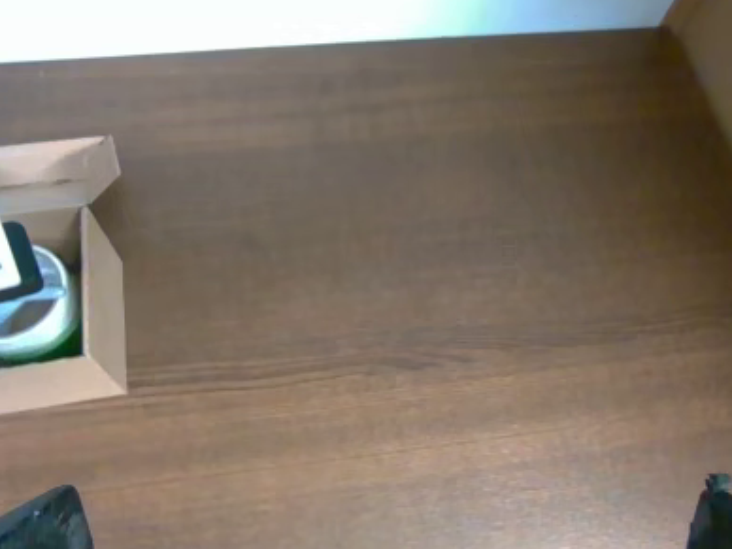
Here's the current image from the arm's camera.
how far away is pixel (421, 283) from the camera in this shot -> 0.615 m
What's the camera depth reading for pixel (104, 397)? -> 0.541 m
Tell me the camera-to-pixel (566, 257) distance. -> 0.641 m
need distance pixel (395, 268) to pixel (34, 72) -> 0.469 m
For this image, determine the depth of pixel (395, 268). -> 0.621 m
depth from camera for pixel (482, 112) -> 0.727 m
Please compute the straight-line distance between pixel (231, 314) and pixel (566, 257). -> 0.349 m
